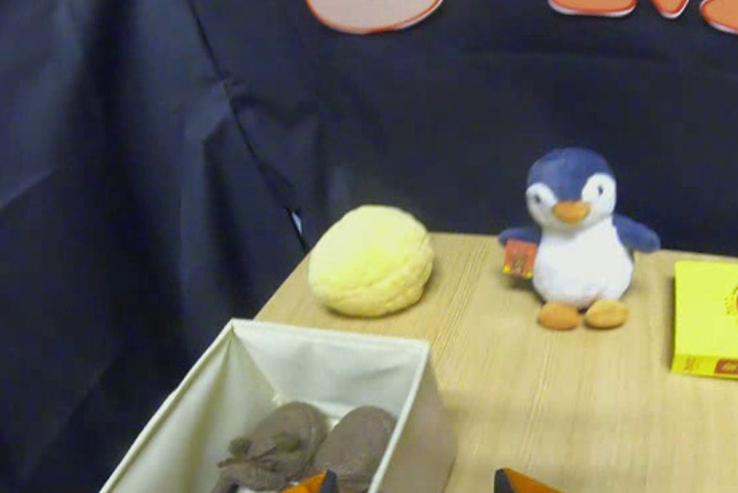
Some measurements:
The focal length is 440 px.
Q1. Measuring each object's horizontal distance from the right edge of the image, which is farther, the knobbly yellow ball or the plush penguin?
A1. the knobbly yellow ball

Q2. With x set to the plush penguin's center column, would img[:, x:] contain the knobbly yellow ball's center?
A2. no

